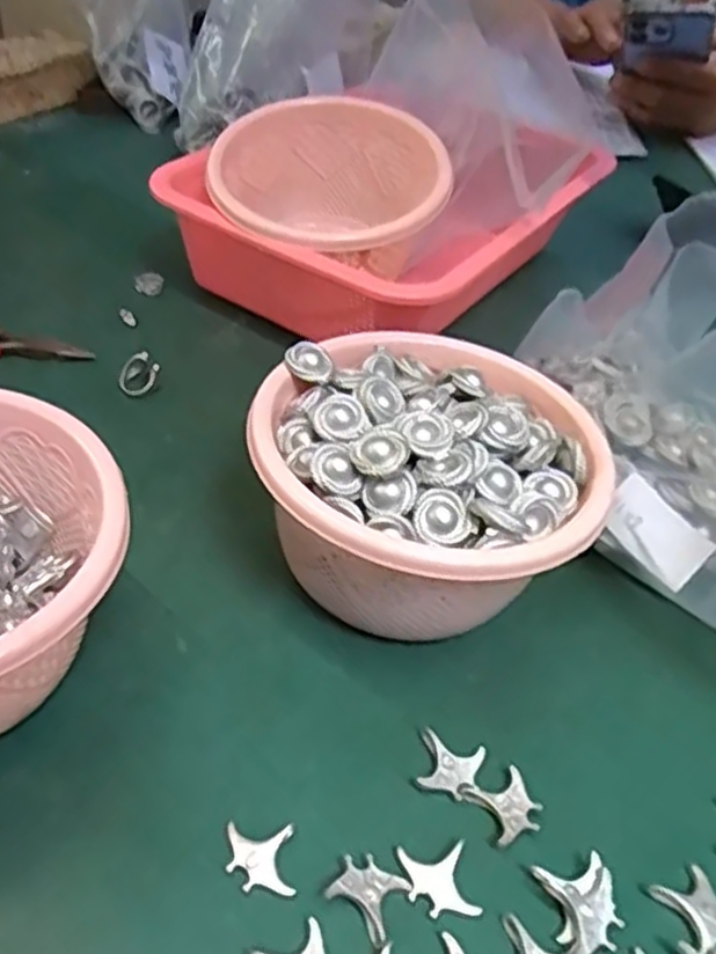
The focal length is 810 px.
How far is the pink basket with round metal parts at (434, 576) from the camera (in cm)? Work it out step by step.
Opposite edges: (252, 467), (616, 467)
Physical span ≈ 16.4 cm
Apparent span = 616 - 252 = 364 px
Depth = focal length × physical span / apparent span = 810 × 16.4 / 364 = 36.5 cm
